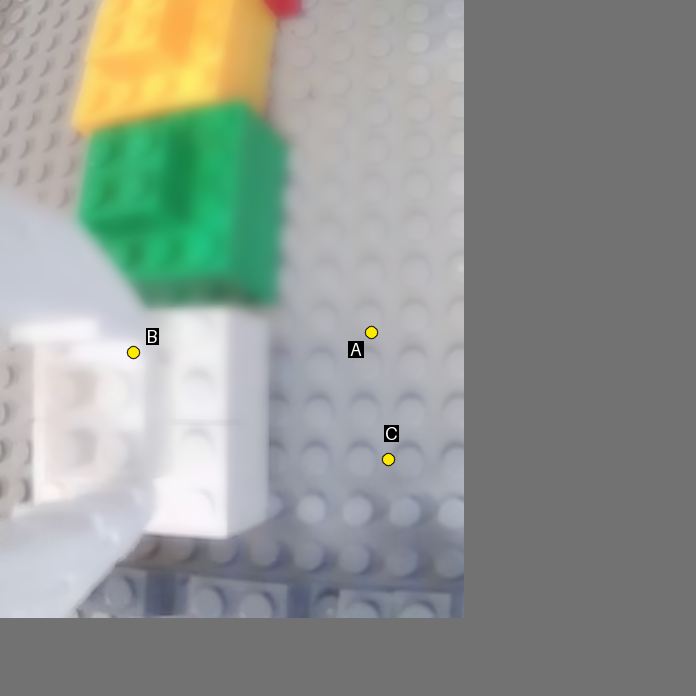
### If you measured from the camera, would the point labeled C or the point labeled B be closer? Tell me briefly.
It looks like the point labeled B is nearer.

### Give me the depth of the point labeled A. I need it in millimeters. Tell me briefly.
About 148 millimeters.

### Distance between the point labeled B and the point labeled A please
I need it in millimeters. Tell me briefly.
That's roughly 50 millimeters.

